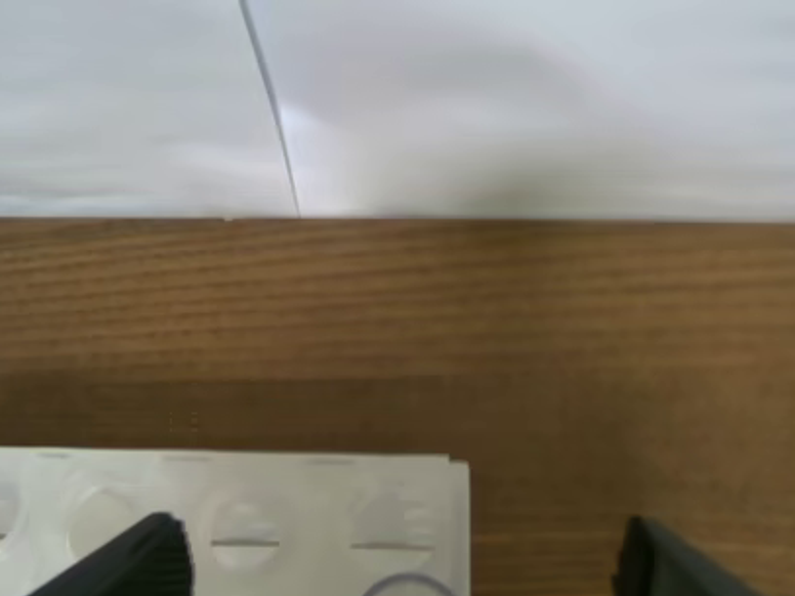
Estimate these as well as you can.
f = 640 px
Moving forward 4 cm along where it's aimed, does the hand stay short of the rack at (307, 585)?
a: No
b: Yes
a
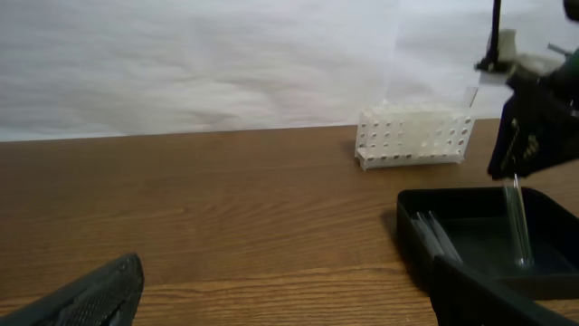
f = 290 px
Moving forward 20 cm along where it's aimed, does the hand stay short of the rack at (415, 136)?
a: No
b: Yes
b
